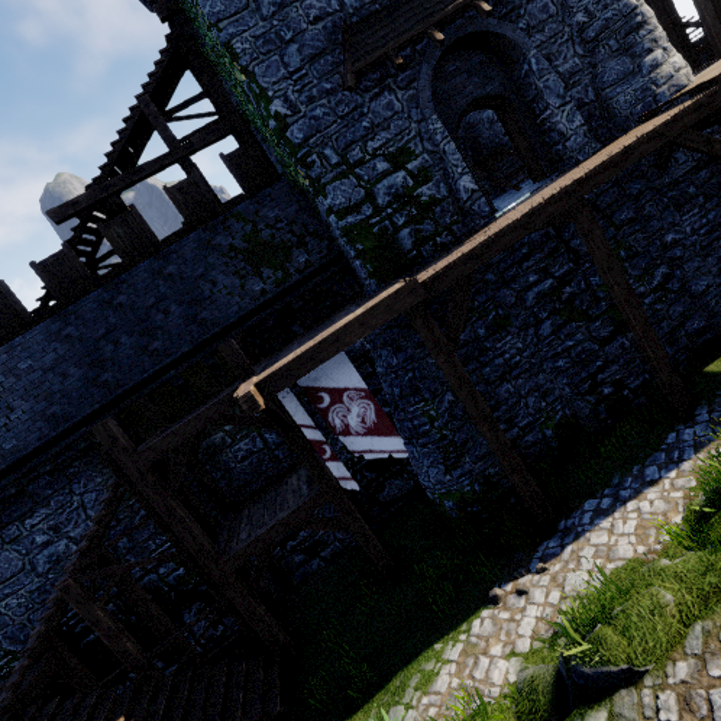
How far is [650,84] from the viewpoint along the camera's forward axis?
36.8ft

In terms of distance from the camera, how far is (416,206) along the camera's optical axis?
1155cm

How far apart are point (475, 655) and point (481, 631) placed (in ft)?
1.42

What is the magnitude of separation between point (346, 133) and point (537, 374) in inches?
300

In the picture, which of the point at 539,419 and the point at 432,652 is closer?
the point at 432,652

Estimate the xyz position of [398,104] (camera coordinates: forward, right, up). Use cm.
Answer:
(1116, 98, 630)

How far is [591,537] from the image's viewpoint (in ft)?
28.8

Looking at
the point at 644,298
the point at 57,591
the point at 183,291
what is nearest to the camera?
the point at 57,591

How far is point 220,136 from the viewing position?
14.2 meters

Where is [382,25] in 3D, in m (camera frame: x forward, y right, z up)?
(10.59, 0.55, 7.87)

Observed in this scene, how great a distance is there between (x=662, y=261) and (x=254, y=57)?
11.4m

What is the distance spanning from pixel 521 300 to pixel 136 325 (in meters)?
10.2

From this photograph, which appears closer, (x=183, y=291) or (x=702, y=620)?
(x=702, y=620)

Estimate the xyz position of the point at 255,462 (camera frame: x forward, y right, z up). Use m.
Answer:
(14.26, -3.10, -3.04)

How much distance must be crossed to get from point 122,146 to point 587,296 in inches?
542

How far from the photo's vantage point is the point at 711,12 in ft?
47.0

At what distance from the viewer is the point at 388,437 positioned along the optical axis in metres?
9.65

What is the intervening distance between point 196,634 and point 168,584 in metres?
1.81

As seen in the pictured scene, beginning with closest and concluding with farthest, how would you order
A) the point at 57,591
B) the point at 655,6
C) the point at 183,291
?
the point at 57,591 → the point at 183,291 → the point at 655,6

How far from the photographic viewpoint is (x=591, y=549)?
8.53 meters

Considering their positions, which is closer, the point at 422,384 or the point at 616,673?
the point at 616,673

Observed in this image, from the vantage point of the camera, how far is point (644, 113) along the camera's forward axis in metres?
11.0

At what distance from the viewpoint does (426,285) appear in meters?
8.96
